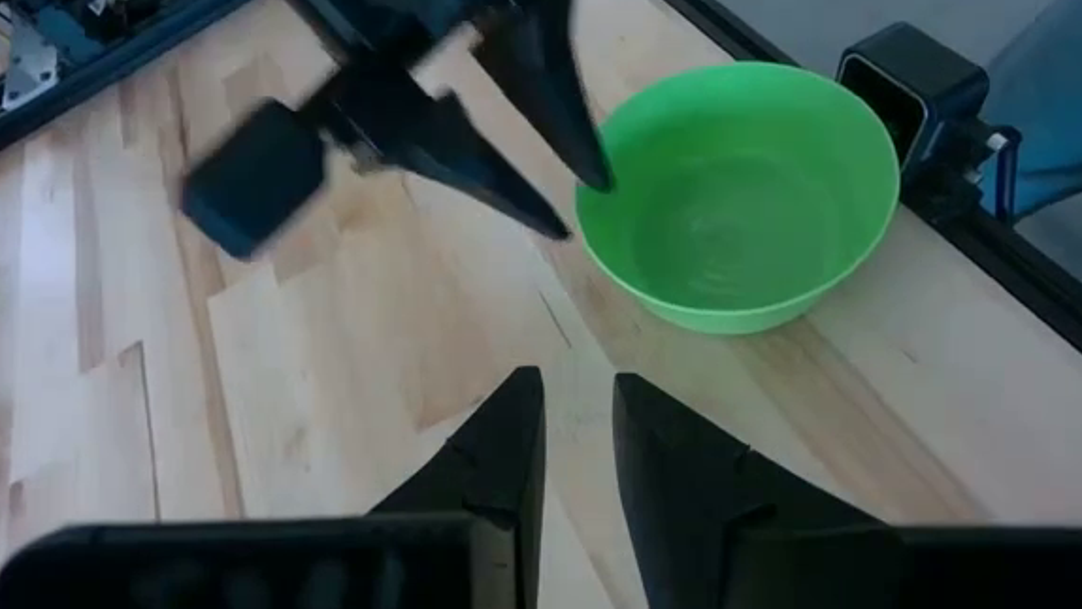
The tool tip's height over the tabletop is 0.138 m.
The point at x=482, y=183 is 0.093 m above the tabletop.
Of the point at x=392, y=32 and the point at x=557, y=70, the point at x=392, y=32 is higher.
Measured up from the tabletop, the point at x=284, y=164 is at 0.138 m.
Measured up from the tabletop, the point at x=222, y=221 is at 0.140 m.
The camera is 0.242 m above the tabletop.
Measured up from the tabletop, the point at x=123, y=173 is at 0.000 m.
